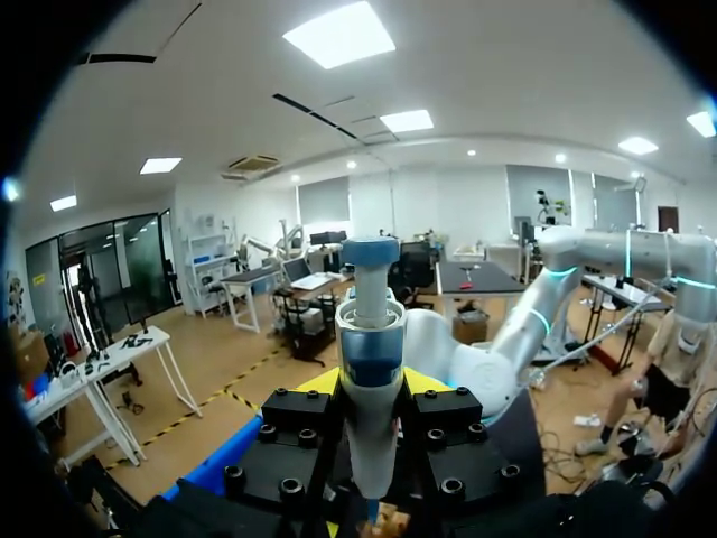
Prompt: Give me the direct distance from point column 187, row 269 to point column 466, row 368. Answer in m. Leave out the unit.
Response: 4.95

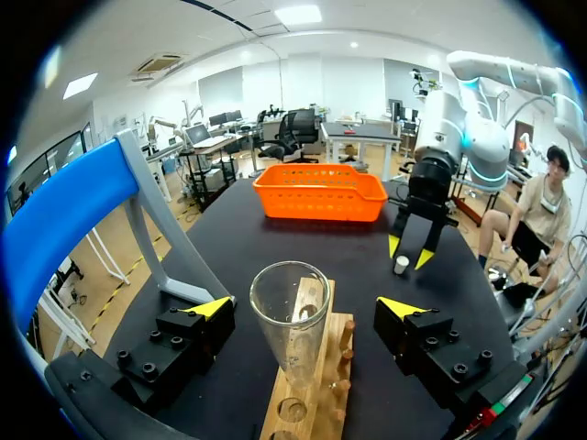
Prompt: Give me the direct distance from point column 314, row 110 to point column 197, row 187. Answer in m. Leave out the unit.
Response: 2.24

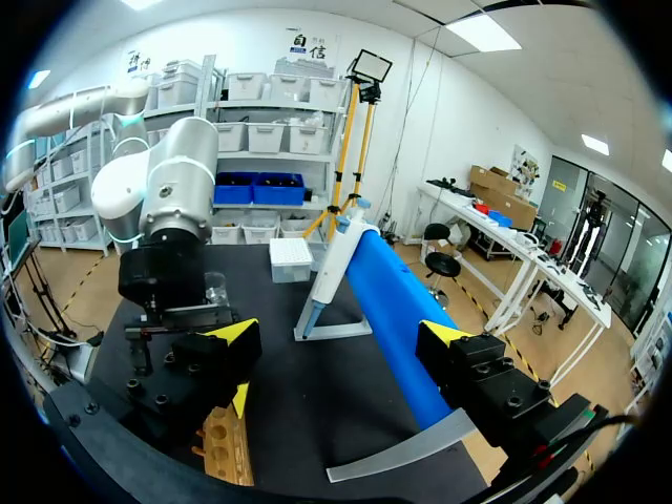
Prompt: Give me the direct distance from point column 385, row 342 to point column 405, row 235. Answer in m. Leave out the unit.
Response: 2.75

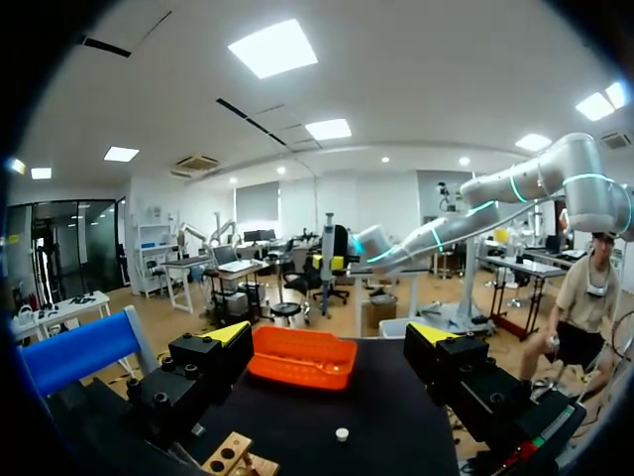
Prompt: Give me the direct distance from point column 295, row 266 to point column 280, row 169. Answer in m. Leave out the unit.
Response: 2.26

